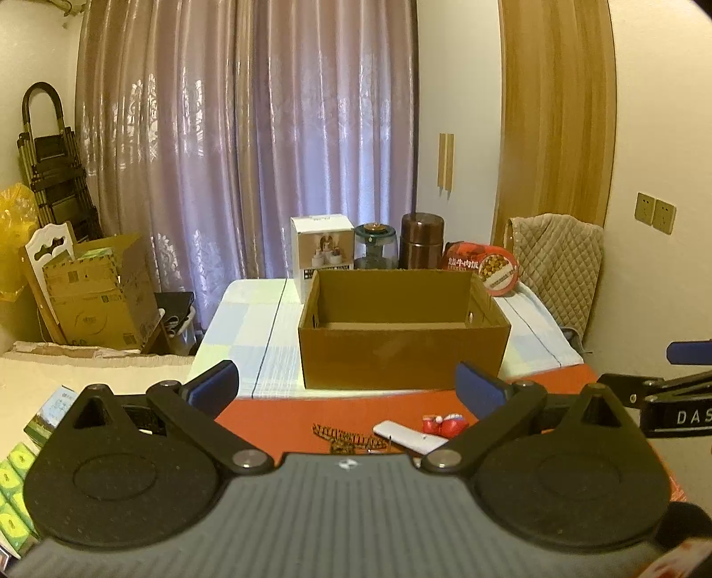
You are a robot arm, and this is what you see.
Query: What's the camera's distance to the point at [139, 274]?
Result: About 113.5 cm.
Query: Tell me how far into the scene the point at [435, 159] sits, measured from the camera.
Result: About 128.4 cm.
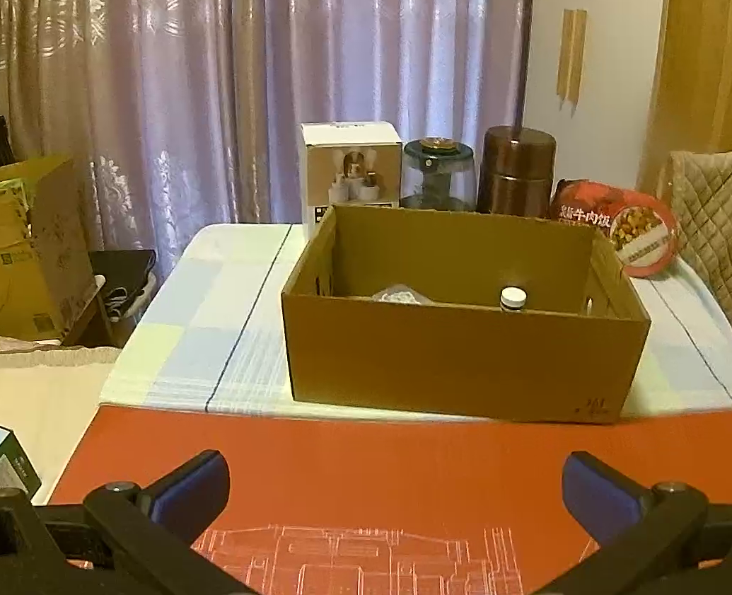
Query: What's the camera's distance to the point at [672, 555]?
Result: About 6.8 cm.
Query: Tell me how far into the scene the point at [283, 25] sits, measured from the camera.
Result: About 140.7 cm.
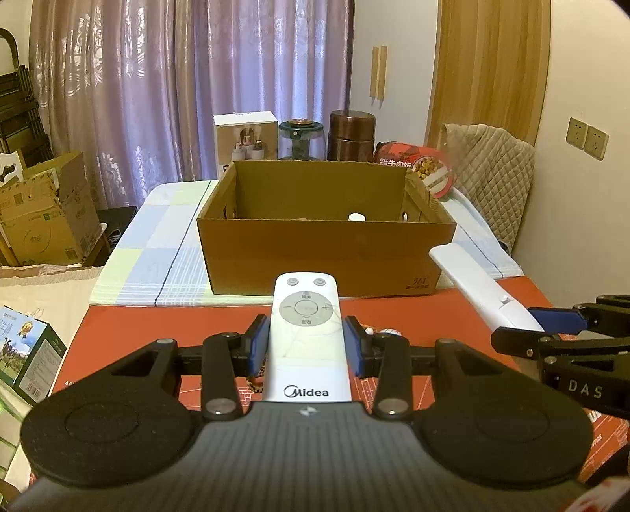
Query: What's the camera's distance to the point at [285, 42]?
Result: About 116.4 cm.
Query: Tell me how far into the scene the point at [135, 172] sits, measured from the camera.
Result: About 143.3 cm.
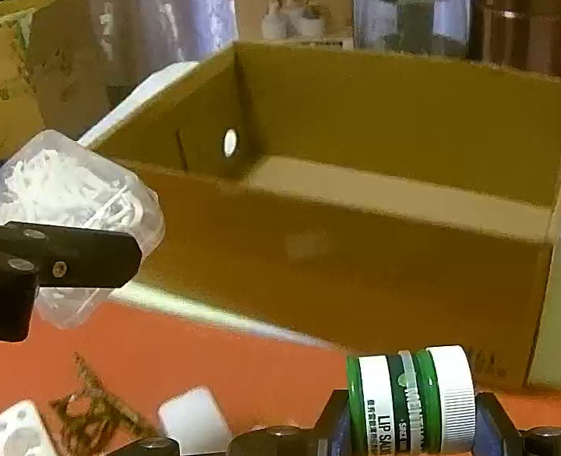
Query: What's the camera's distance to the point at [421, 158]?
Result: About 51.6 cm.
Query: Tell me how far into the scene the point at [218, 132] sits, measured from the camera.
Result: About 55.6 cm.
